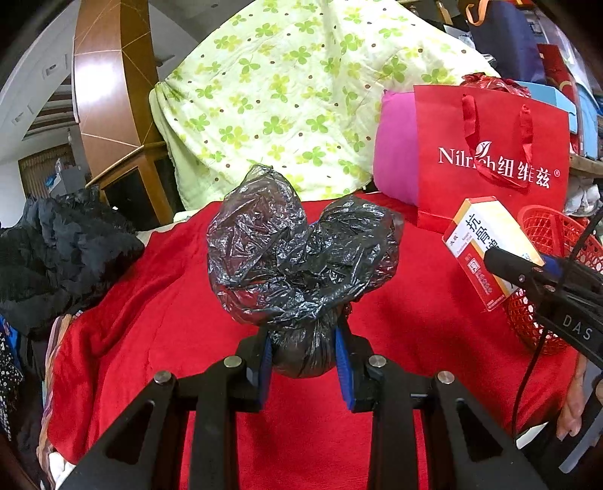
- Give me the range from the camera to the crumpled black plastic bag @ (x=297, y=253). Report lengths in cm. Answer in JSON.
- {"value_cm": 10.4}
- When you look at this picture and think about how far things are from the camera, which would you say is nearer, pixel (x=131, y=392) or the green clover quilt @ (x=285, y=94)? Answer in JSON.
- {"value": "pixel (x=131, y=392)"}
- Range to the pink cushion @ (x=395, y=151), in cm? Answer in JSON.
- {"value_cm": 53.0}
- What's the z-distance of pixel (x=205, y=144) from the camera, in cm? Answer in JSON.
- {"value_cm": 87.2}
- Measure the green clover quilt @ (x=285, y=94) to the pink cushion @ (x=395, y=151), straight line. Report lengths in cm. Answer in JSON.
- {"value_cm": 63.0}
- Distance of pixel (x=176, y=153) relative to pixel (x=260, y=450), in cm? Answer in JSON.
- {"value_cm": 119.0}
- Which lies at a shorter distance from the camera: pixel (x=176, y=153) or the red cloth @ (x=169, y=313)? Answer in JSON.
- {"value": "red cloth @ (x=169, y=313)"}
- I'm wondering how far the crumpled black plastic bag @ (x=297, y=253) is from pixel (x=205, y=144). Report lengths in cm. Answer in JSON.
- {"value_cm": 101.1}
